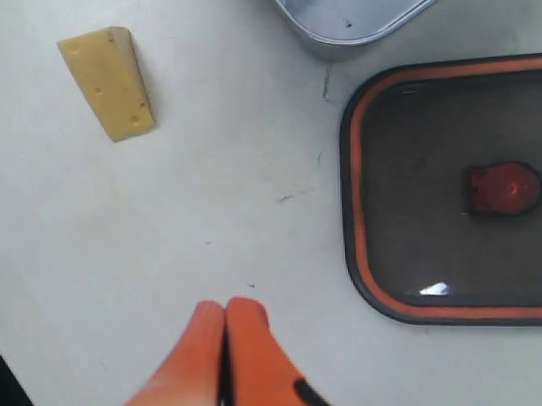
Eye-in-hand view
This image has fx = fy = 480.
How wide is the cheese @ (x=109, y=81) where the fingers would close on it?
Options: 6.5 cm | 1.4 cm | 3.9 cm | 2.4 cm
3.9 cm
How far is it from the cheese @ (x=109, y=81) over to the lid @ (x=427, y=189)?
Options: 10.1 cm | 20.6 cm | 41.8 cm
20.6 cm
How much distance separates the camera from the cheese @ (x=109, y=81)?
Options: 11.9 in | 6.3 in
11.9 in
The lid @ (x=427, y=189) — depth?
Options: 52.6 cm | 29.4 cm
29.4 cm
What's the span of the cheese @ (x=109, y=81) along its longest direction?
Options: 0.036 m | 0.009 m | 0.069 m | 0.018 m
0.069 m
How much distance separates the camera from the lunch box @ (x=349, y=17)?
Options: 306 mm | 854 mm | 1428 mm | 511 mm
306 mm
